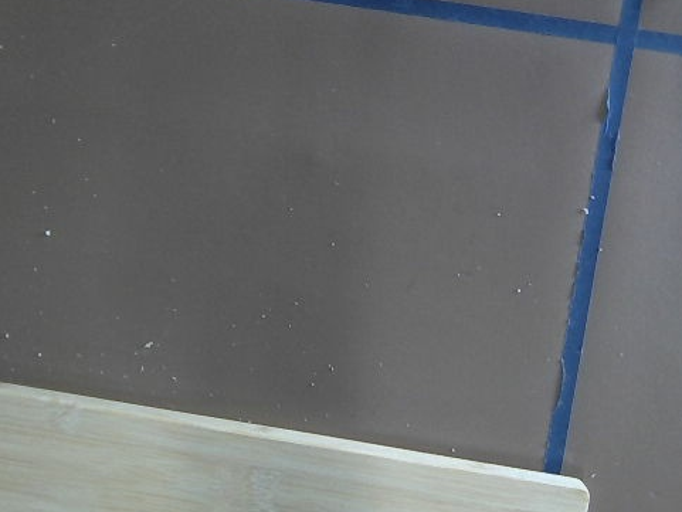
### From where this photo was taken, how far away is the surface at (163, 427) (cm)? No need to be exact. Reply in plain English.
The surface at (163, 427) sits 36 cm from the camera.

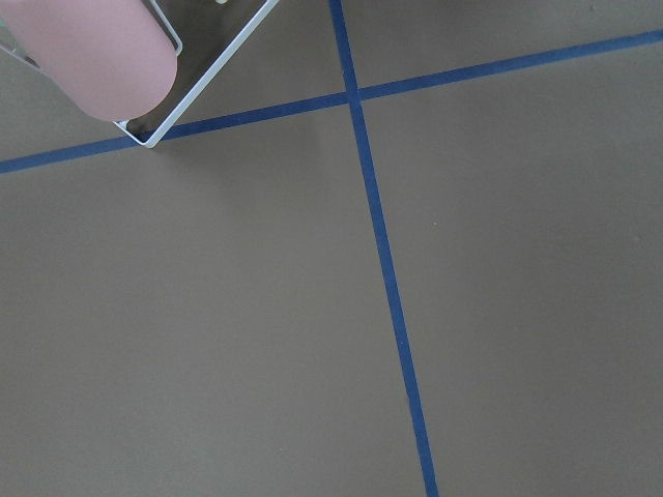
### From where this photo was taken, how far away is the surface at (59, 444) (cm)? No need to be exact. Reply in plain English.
The surface at (59, 444) sits 40 cm from the camera.

